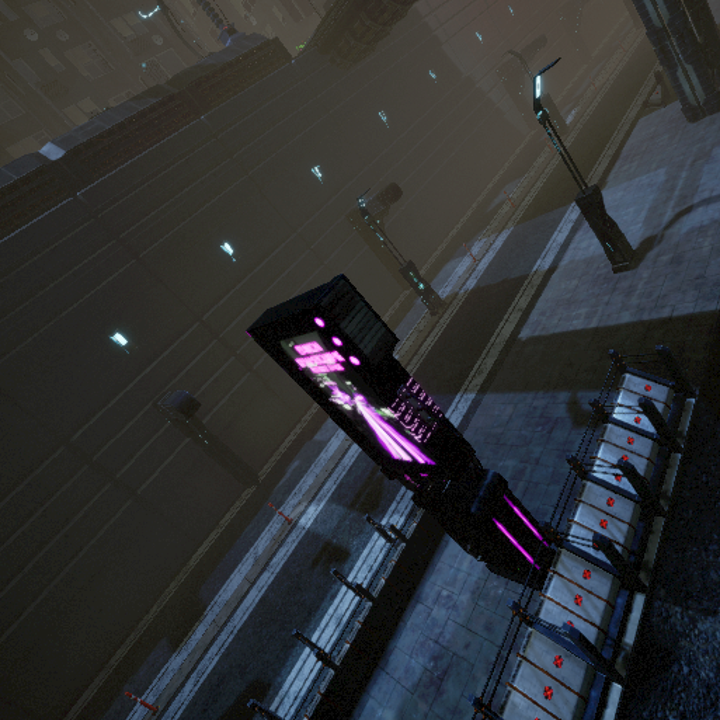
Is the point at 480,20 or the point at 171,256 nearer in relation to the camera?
the point at 171,256

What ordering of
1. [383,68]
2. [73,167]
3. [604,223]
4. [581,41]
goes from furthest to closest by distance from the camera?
[581,41] → [383,68] → [73,167] → [604,223]

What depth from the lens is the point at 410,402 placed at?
228 inches

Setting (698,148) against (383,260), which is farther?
(383,260)

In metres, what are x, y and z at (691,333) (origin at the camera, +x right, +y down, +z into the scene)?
(6.81, -0.58, 9.02)

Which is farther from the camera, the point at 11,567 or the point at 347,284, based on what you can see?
the point at 11,567

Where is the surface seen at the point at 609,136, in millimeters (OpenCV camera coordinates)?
(11717, -10503, 20006)

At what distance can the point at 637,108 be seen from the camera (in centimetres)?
2026

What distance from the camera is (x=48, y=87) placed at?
23.6 meters

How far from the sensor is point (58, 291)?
15.2 m

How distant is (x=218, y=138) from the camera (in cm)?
1855

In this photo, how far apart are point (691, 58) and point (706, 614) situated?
1708 centimetres

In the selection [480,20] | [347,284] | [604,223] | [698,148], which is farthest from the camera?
[480,20]

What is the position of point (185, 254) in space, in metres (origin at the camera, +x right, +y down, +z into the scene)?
(-6.86, -4.23, 17.68)

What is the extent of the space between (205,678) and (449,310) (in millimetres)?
13600

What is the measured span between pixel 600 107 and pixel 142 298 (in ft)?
85.7

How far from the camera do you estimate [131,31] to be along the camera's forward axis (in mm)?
26141

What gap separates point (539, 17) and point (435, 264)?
2596 centimetres

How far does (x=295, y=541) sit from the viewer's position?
13291 millimetres

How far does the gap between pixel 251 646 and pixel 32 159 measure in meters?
17.1

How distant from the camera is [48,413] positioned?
1507 centimetres

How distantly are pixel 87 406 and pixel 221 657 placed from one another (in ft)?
29.8

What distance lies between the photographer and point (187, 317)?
1758 centimetres
